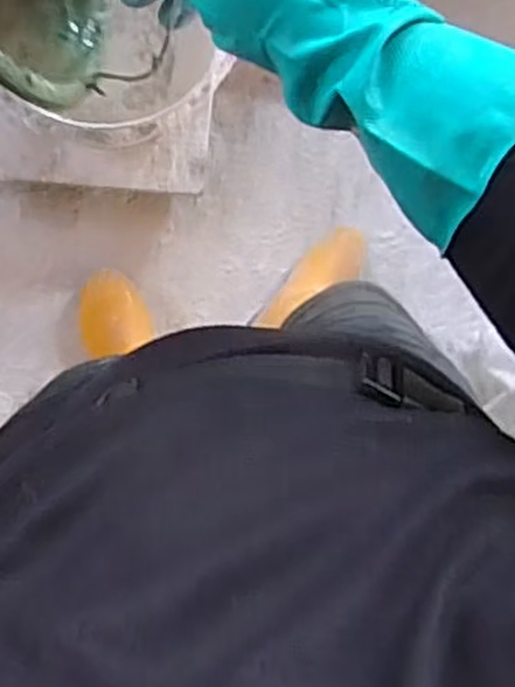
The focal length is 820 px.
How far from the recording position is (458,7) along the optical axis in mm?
1457

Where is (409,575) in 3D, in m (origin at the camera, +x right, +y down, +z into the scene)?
(0.046, 0.068, 0.268)

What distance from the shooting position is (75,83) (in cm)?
58.1

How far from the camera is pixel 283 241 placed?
1418 mm

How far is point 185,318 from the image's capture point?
142.2cm

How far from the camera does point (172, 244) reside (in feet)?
4.57

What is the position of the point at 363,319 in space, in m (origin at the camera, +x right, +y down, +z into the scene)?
(0.095, -0.027, 0.758)

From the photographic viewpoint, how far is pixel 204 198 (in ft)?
4.51

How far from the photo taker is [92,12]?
0.68 meters

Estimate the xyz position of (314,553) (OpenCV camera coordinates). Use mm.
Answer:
(18, 65, 281)

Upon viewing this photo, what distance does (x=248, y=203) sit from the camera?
55.64 inches

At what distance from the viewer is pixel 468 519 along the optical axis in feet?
0.94
